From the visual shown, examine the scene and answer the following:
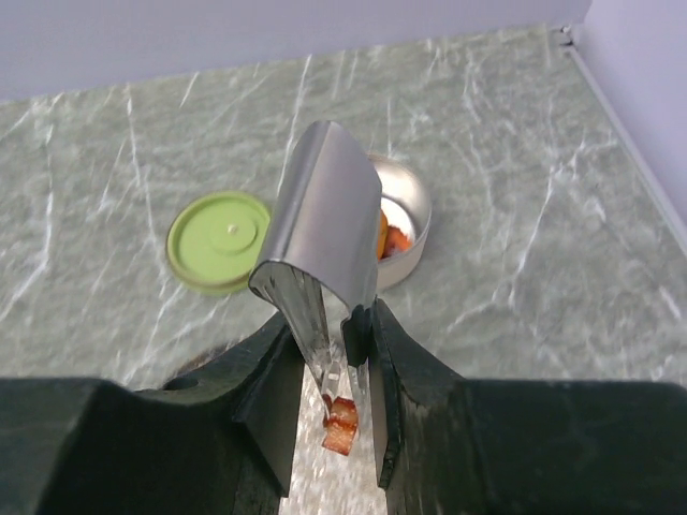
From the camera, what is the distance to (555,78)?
52.0 cm

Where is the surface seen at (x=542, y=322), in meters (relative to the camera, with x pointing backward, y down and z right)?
(-0.378, 0.060, 0.172)

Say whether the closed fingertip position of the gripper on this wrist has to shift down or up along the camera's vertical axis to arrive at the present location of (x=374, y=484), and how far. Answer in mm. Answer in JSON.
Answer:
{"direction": "down", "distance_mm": 155}

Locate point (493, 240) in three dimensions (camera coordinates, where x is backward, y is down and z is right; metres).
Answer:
(-0.419, -0.014, 0.141)

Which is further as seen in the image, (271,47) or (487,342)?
(271,47)

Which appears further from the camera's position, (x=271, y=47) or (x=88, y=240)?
(x=271, y=47)

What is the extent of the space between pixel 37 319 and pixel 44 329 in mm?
16

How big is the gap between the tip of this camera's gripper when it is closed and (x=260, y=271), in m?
0.051

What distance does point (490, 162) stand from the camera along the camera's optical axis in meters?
0.464

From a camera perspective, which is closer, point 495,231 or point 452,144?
point 495,231

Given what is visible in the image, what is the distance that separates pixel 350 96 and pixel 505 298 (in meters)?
0.306

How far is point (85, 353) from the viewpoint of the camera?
0.383 m

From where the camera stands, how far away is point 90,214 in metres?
0.454

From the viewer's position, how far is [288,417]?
10.8 centimetres

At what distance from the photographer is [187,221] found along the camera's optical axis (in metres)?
0.432

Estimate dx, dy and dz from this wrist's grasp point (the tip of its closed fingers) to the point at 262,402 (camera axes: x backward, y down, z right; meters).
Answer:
(0.071, 0.009, -0.011)

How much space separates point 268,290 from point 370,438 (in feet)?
0.864

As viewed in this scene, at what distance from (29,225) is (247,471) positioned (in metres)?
0.510

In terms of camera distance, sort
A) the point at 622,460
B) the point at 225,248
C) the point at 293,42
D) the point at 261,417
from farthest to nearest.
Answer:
the point at 293,42 > the point at 225,248 > the point at 261,417 > the point at 622,460

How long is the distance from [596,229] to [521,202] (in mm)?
77

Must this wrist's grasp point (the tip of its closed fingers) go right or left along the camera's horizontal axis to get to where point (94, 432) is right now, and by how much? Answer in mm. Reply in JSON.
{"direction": "left", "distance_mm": 16}

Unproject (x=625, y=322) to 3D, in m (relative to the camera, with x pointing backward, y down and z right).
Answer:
(-0.375, 0.060, 0.246)

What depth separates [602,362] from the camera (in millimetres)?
360

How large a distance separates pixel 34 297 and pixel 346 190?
0.433m

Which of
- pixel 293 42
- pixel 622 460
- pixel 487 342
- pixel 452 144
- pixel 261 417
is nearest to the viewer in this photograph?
pixel 622 460

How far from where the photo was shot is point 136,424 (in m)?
0.041

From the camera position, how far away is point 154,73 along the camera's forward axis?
0.548 metres
